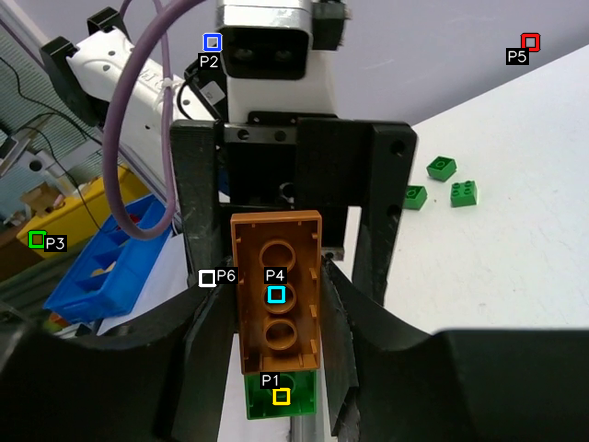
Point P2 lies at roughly 660 millimetres from the camera.
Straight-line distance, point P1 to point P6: 66 millimetres.
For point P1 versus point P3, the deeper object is point P3.
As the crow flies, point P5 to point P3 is 4385 millimetres.
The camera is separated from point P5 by 677 millimetres.
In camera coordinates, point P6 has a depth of 117 millimetres.
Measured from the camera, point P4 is 137 millimetres away.
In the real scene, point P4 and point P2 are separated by 653 millimetres, point to point.
